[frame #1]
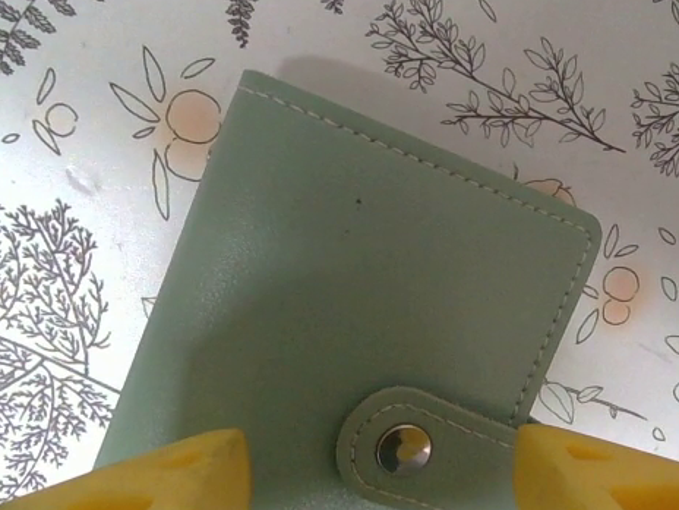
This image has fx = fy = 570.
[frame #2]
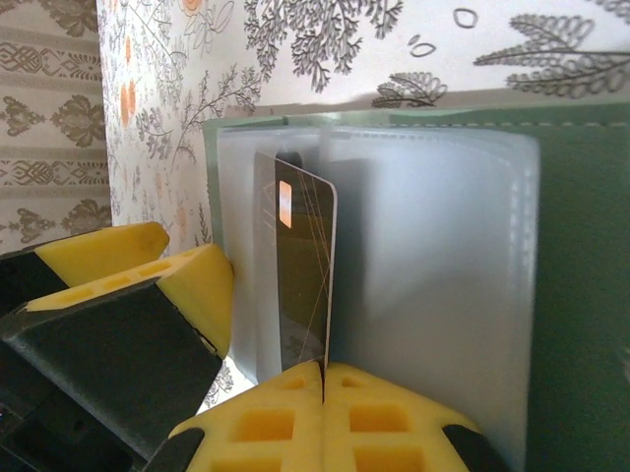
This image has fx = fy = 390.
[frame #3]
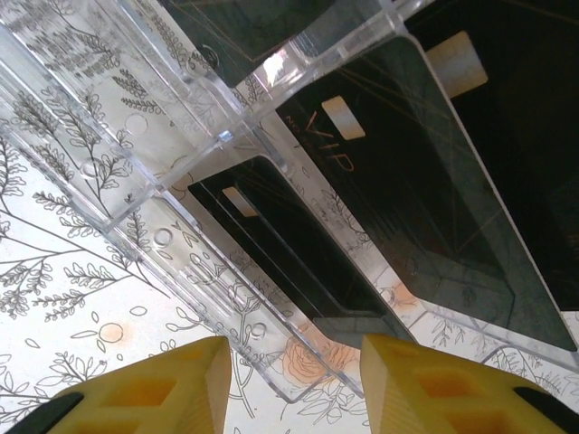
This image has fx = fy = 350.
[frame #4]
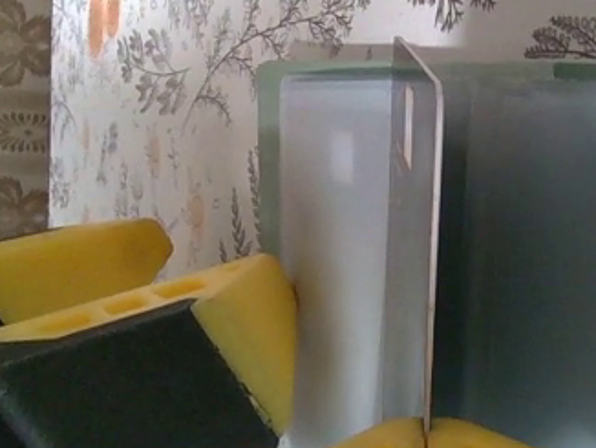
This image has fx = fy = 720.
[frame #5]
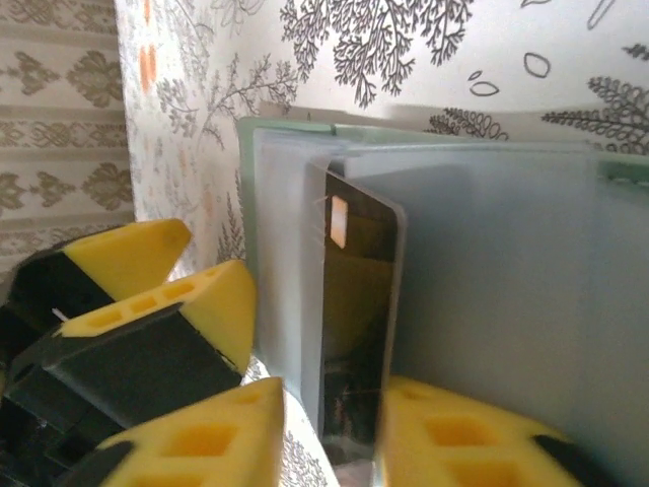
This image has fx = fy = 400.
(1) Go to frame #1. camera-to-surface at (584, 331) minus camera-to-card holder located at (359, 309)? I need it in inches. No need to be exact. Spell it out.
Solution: One inch.
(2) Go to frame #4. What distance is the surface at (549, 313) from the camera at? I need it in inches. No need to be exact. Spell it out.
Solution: Four inches.
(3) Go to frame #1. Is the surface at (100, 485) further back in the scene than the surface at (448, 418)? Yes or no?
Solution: No.
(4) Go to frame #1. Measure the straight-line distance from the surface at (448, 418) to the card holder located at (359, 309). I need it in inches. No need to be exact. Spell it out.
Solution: One inch.
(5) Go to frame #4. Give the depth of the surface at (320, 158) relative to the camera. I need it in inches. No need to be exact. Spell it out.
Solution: Six inches.
